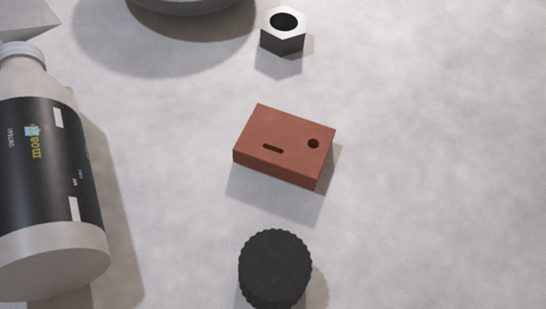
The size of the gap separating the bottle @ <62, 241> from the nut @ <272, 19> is 15.5 centimeters.
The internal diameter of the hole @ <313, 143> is 0.9 centimeters.
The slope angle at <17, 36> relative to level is 90°.
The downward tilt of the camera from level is 57°.
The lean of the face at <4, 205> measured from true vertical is 78°.
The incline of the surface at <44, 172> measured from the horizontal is 27°.
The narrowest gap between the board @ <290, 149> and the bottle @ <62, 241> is 8.9 centimeters.
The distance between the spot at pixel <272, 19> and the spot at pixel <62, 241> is 24.6 centimeters.
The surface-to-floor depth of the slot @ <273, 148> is 0.6 centimeters.
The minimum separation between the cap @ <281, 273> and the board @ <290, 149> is 4.6 centimeters.
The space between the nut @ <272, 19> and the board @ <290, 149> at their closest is 6.7 centimeters.
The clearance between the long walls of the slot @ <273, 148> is 0.4 centimeters.
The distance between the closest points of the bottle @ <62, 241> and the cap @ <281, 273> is 7.0 centimeters.
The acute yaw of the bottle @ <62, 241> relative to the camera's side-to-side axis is 67°.
